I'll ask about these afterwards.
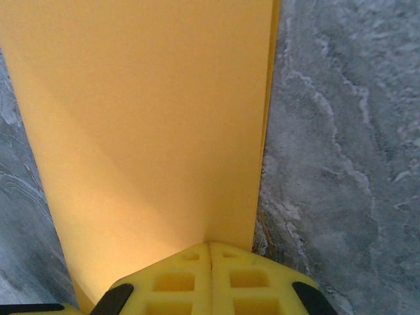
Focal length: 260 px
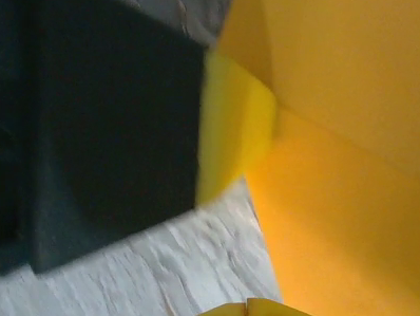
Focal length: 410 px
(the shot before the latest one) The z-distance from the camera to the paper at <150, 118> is 0.082 metres.
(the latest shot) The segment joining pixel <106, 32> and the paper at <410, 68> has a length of 0.072 metres.
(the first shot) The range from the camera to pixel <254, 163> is 0.073 metres.
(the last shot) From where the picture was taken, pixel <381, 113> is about 0.104 metres away.
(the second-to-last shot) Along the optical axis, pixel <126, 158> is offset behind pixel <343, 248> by 0.021 metres.
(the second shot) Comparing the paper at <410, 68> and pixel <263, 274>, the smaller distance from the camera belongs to the paper at <410, 68>.
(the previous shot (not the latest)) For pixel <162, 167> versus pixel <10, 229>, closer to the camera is pixel <162, 167>.
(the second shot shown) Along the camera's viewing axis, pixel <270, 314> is 0.081 metres out.
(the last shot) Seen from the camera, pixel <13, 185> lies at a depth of 0.085 metres.
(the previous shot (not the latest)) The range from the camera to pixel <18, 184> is 0.134 metres.
